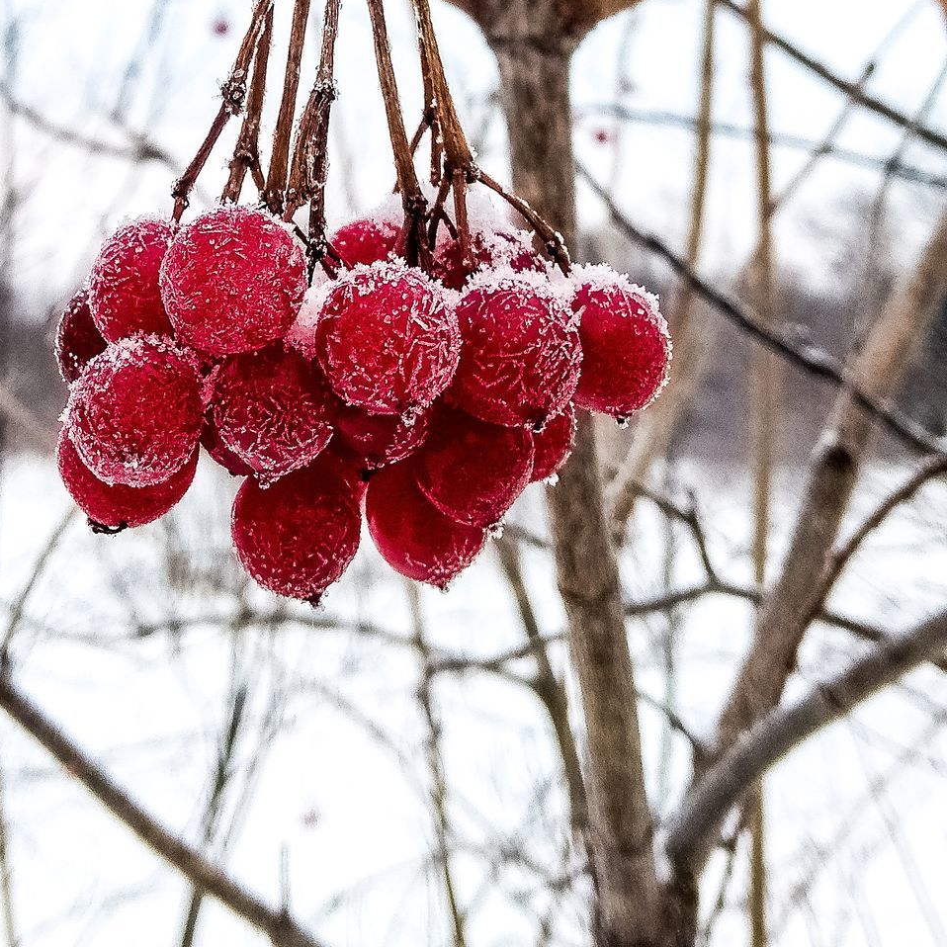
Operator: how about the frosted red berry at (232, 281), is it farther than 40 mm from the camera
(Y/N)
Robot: Y
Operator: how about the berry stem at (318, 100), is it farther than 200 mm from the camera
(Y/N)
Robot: N
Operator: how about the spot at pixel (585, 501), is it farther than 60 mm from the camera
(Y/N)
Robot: Y
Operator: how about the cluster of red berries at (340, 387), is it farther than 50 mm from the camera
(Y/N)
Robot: Y
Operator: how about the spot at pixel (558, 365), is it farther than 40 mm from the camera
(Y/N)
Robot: Y
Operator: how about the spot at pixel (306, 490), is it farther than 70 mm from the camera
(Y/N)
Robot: Y
